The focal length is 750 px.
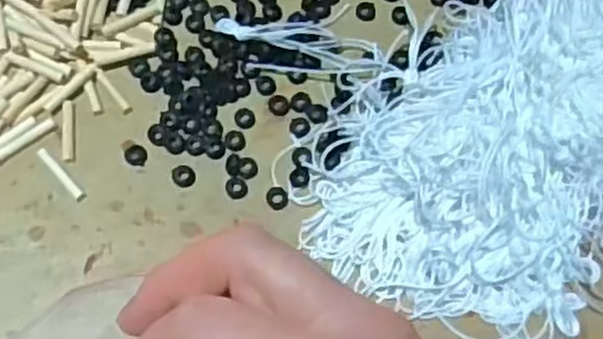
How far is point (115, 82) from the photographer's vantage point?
0.360 meters

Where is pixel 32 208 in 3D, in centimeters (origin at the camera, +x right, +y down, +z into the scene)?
(-12.3, 1.8, 33.7)

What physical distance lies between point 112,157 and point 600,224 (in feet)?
0.729

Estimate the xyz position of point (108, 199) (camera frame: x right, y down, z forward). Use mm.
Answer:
(-89, 14, 341)

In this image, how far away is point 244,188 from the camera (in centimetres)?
34.9

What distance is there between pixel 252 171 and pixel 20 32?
5.25 inches

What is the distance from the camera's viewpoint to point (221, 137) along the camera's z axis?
357mm

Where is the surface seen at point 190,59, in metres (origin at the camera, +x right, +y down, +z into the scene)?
(-0.055, -0.055, 0.368)

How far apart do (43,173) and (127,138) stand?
0.138ft

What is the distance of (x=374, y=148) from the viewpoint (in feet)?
1.097

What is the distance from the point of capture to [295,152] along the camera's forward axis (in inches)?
13.99

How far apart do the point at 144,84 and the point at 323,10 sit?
3.91 inches

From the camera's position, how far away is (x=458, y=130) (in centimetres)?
33.0

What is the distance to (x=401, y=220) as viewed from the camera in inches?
13.29

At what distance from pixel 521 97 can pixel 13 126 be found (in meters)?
0.238

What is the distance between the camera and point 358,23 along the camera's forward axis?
15.13 inches

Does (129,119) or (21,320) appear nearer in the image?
(21,320)

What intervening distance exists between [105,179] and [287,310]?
16.3cm

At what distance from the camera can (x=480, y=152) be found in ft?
1.065
